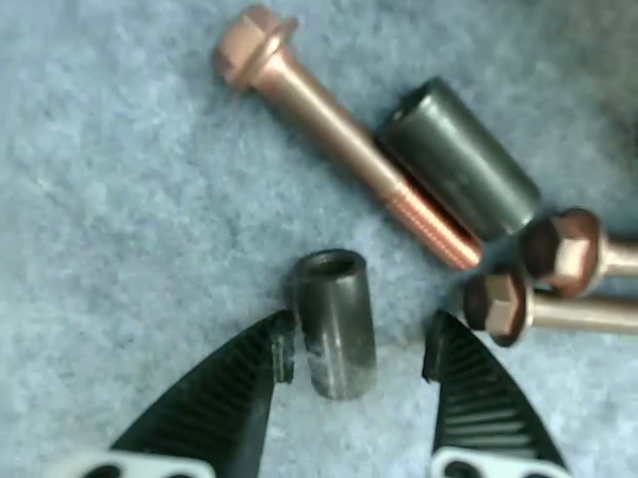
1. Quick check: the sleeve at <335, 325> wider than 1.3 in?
no
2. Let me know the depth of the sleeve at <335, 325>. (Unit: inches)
It's 4.2 in away.
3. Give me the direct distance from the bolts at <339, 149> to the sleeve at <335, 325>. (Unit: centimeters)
approx 4.1 cm
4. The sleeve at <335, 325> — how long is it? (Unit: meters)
around 0.038 m
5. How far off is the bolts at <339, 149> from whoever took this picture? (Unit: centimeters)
I'd say 9.6 cm.
